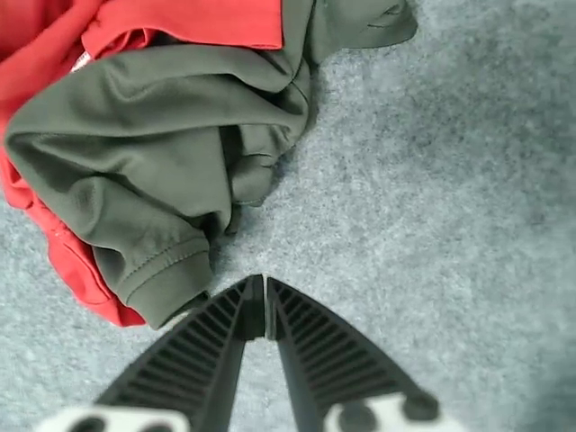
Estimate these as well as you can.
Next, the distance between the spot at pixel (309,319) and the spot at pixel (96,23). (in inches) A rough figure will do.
8 in
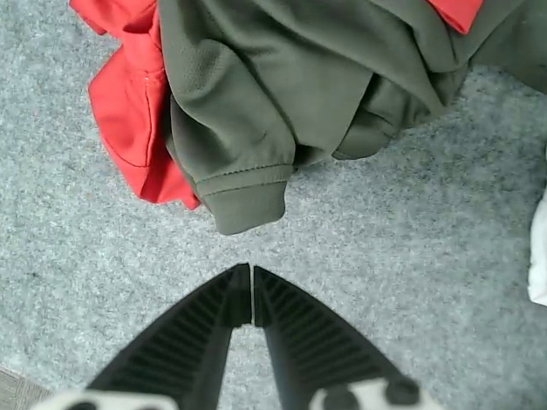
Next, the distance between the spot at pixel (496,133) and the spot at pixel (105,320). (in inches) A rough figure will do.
11 in
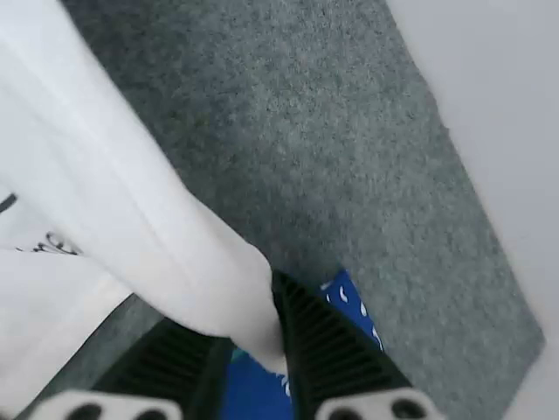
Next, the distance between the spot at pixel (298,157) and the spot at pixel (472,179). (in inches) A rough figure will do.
10 in
